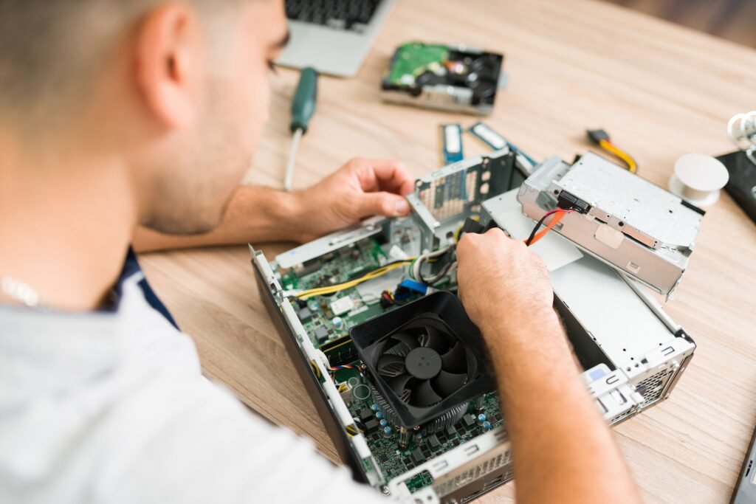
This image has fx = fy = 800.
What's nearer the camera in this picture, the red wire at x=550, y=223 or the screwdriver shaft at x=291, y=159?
the red wire

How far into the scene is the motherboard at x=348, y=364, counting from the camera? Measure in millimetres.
702mm

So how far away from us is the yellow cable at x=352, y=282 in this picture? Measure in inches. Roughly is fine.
29in

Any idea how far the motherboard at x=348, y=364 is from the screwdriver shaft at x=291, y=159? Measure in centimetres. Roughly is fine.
28cm

